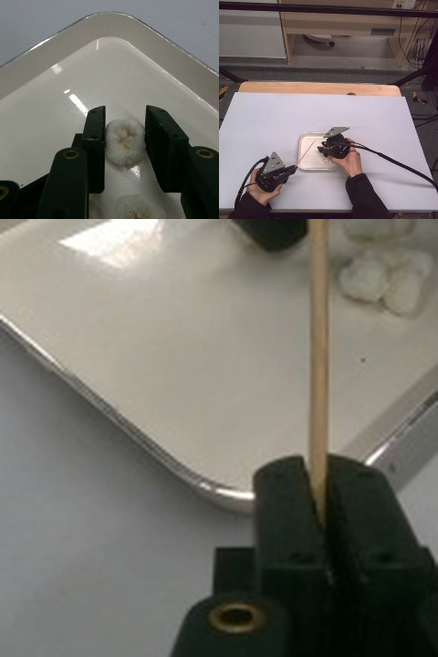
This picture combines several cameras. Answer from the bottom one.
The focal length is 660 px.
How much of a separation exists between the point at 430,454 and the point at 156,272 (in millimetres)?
100

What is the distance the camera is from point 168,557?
0.487ft

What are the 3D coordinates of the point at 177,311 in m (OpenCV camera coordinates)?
(-0.012, -0.037, 0.196)

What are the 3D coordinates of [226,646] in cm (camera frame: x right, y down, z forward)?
(0.1, 2.0, 6.2)

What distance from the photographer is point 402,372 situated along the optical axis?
18.2cm

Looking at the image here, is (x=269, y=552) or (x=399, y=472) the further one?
(x=399, y=472)

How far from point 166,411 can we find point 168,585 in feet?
0.159

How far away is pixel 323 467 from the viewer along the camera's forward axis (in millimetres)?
96

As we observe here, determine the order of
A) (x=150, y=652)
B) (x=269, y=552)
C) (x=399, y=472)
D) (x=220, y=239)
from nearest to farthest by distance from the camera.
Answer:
(x=269, y=552) < (x=150, y=652) < (x=399, y=472) < (x=220, y=239)

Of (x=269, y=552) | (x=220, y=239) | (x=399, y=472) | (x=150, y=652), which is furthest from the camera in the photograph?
(x=220, y=239)

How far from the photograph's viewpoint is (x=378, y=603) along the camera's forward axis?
0.069m

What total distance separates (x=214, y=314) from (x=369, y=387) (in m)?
0.051

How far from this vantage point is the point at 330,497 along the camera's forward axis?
90mm

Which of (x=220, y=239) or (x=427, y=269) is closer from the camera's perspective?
(x=427, y=269)

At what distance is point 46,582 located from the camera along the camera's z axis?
145 mm

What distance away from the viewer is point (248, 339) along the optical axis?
0.189 m

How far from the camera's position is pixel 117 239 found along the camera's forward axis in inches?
8.52

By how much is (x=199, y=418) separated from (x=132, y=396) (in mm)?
19

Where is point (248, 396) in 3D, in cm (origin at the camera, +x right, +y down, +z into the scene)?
(0.8, -1.1, 17.6)

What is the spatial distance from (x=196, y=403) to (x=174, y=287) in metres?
0.046

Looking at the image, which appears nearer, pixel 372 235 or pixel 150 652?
pixel 150 652

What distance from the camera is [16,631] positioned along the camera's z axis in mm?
138
